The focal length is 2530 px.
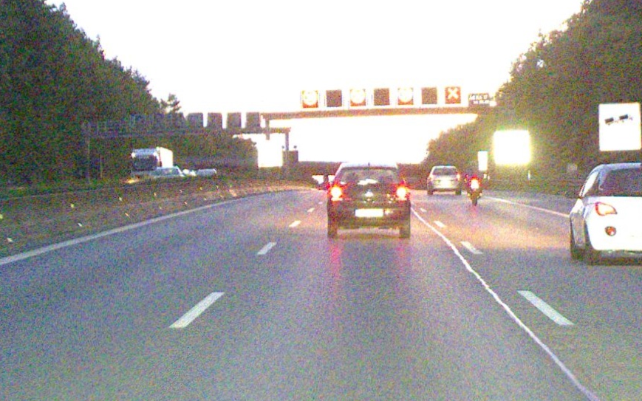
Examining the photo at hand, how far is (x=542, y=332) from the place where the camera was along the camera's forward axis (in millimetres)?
21637

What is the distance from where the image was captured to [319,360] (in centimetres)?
1872

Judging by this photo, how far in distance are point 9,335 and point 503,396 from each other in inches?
268

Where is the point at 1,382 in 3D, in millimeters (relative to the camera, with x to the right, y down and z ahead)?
(-2135, 1208, 17036)

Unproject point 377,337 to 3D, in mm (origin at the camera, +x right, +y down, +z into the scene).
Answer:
(476, 1133, 21070)

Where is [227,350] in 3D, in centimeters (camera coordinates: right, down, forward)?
(-72, 115, 1956)

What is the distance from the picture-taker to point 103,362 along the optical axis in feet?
61.0

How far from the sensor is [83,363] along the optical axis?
1863cm

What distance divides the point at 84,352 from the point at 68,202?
1173 inches

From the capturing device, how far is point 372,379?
678 inches

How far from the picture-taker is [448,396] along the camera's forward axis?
1591cm

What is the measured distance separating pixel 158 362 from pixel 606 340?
4.23 metres

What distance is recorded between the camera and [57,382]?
1705cm

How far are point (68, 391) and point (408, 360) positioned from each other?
10.5 feet

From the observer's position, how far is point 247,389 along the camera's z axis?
54.2 feet

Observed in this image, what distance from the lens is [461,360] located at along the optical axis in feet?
61.5
